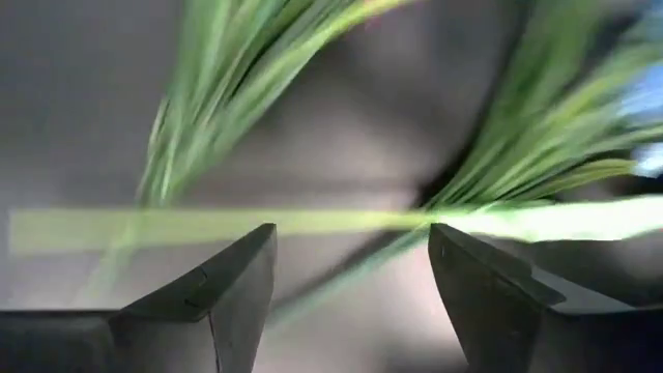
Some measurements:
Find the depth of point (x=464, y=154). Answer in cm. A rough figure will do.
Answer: around 14 cm
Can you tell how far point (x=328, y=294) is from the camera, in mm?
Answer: around 170 mm
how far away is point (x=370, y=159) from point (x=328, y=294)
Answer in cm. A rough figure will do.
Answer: around 7 cm
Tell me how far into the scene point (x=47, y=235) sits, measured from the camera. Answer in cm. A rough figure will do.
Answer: around 16 cm
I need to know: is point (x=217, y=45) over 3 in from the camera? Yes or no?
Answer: yes
